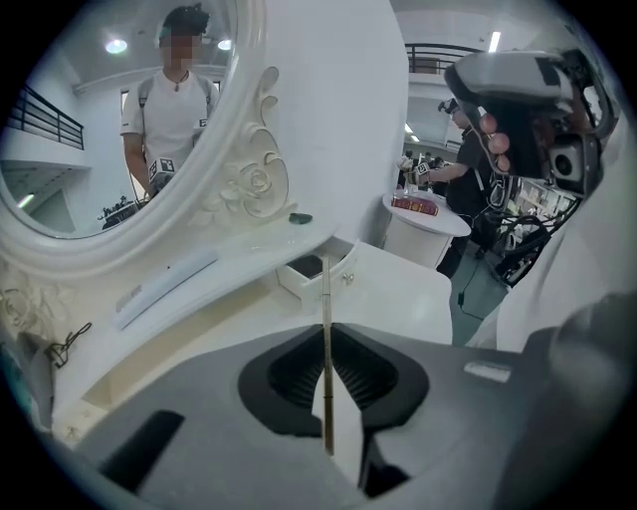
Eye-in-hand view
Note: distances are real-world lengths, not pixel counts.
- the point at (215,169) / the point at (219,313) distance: 24.9 centimeters
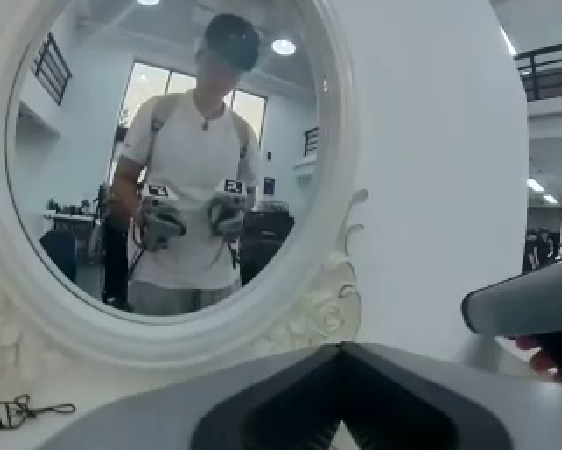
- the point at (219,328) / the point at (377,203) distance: 37.3 centimeters
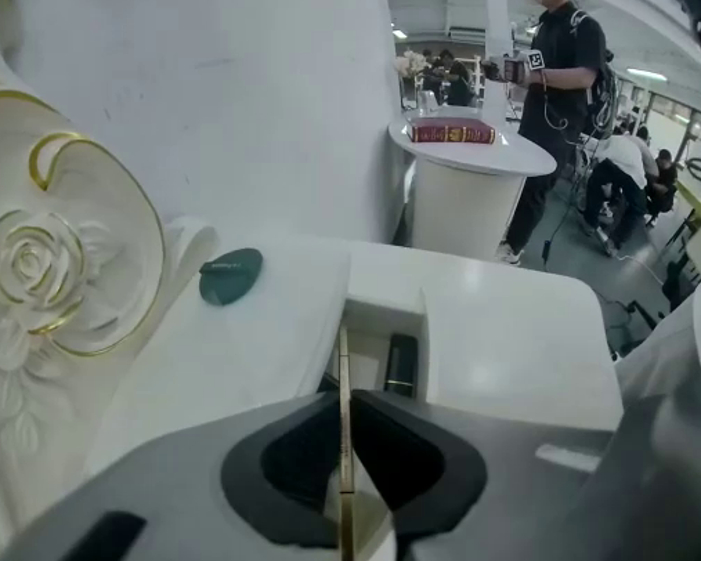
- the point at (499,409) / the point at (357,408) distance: 13.6 centimeters
